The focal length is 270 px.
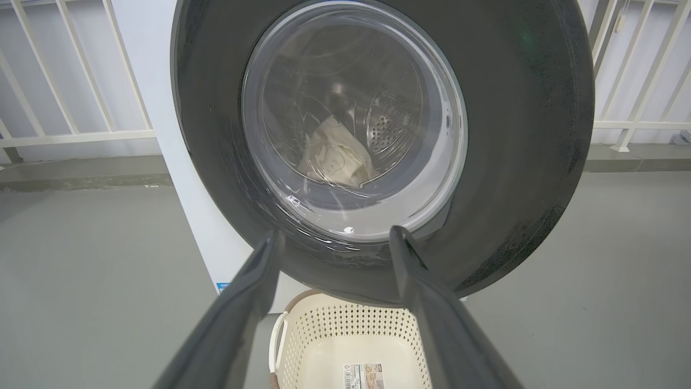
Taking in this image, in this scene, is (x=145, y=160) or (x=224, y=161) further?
(x=145, y=160)

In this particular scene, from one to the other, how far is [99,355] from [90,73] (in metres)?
1.062

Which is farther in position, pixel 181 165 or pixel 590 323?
pixel 590 323

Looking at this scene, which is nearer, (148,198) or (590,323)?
(590,323)

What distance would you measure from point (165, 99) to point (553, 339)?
2.751 feet

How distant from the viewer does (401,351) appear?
0.524 meters

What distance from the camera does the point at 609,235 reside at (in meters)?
0.842

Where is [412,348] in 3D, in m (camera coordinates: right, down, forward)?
(0.136, 0.318, 0.519)

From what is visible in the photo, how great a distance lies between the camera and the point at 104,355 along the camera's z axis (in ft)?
1.708

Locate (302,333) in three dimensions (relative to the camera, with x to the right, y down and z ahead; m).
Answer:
(-0.084, 0.281, 0.512)

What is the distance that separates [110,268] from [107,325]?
0.717 feet

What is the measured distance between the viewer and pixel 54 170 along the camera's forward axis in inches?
44.73

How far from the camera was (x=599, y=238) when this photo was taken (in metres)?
0.833

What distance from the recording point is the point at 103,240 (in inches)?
33.09

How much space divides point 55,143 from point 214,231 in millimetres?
1305

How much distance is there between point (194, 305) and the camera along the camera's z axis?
2.069ft

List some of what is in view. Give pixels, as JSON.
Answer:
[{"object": "glass bowl", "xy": [420, 107]}]

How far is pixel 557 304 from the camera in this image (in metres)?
0.612
